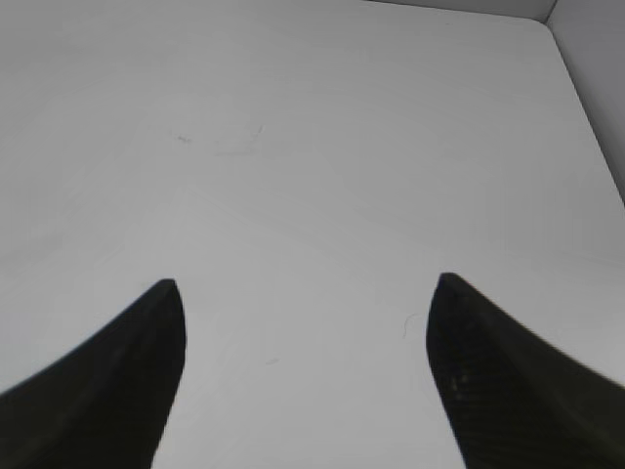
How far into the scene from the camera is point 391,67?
53.4 cm

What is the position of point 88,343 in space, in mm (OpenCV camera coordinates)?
(-41, 23, 88)

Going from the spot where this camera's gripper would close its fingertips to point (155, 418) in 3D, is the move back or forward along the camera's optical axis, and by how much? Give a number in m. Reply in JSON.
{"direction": "back", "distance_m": 0.021}

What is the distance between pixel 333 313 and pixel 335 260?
0.04m

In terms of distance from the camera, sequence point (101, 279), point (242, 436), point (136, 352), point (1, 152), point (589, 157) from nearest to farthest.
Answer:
point (136, 352) → point (242, 436) → point (101, 279) → point (1, 152) → point (589, 157)

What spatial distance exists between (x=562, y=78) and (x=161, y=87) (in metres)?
0.44

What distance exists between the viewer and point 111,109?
0.46 m

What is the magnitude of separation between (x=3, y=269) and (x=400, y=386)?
298 mm

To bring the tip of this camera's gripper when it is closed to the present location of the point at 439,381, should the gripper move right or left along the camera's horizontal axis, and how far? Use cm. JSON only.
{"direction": "right", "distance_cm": 3.1}

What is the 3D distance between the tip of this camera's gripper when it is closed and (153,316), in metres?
0.04

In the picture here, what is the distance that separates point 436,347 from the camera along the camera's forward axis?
0.383 feet

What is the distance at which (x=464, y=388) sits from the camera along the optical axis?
0.10m

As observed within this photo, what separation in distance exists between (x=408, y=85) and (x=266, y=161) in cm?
18.9

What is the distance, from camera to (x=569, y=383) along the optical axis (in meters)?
0.07

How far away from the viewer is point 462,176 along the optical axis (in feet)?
1.45

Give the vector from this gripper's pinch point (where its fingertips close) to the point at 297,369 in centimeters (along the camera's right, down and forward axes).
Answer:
(-1.0, 7.8, 20.3)

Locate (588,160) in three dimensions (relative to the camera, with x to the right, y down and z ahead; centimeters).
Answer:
(26.4, -5.4, 46.5)

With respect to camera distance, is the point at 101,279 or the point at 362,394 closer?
the point at 362,394

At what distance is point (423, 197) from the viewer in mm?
423

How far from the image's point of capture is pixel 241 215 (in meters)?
0.40

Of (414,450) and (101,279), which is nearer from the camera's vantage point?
(414,450)

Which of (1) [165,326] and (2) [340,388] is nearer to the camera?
(1) [165,326]

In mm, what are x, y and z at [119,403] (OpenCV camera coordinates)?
(-33, 32, 82)

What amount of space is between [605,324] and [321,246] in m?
0.22

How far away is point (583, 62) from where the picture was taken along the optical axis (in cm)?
53.7

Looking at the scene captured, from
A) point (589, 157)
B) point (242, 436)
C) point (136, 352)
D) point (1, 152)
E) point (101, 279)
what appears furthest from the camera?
point (589, 157)

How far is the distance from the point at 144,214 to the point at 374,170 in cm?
20.4
